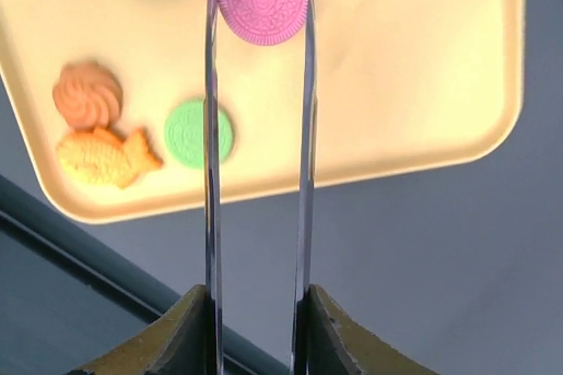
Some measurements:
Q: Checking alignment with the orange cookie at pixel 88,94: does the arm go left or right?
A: Hmm, left.
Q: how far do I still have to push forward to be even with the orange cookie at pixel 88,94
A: About 15.0 centimetres.
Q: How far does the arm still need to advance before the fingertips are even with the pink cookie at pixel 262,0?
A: I'd say 9.4 centimetres.
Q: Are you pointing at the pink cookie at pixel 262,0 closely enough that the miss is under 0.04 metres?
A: nope
